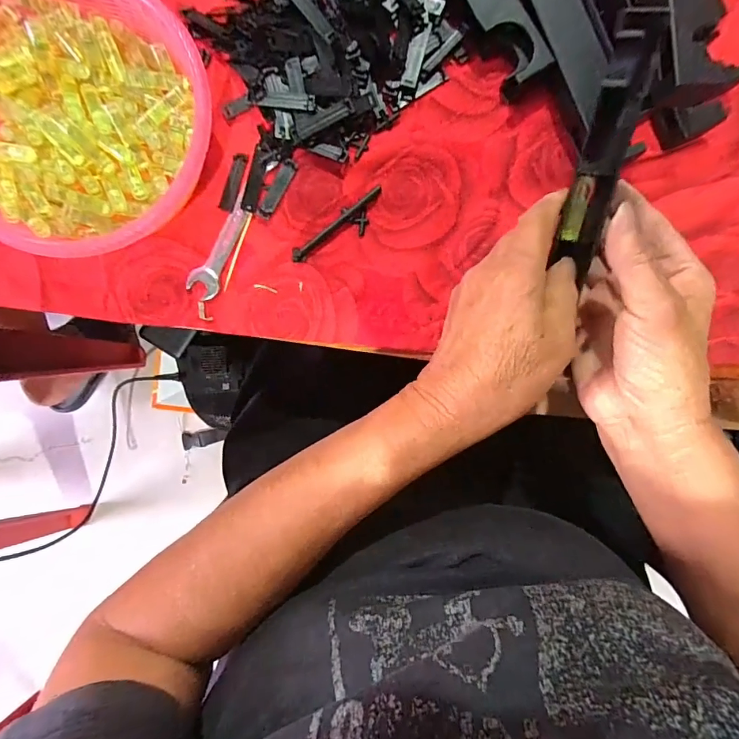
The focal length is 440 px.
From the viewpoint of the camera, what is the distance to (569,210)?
0.273 metres

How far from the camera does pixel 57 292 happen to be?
311mm

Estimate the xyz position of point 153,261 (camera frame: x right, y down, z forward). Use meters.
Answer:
(-0.154, -0.077, 0.314)

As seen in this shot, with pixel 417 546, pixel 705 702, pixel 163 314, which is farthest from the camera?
pixel 163 314

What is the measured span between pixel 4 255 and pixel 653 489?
45.0 cm

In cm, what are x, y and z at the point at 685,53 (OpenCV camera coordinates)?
(19.0, -19.0, 26.5)

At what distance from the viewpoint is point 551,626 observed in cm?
20.7

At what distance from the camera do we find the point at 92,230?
0.291 metres

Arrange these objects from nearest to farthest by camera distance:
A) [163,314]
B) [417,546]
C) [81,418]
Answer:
[417,546]
[163,314]
[81,418]

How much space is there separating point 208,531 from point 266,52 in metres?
0.308

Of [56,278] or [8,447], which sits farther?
[8,447]

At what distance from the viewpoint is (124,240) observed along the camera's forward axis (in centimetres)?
26.8

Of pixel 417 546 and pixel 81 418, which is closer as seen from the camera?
pixel 417 546

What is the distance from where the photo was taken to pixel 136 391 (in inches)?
32.21

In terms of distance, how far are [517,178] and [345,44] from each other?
5.88 inches

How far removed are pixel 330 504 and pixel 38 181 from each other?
27.8 cm

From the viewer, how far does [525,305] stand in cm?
22.9

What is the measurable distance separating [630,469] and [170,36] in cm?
38.5

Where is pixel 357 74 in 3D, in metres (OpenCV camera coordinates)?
(-0.008, -0.204, 0.304)

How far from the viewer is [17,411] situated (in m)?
0.846

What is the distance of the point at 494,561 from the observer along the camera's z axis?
263 millimetres

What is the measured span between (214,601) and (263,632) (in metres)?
0.043

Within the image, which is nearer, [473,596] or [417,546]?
[473,596]
